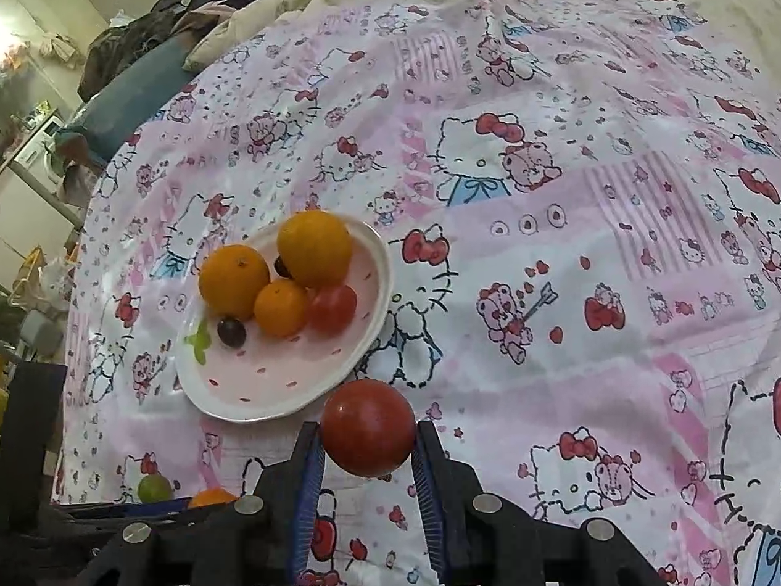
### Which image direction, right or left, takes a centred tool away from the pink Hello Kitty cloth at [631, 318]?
Left

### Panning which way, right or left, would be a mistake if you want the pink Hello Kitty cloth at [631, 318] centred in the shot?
Left

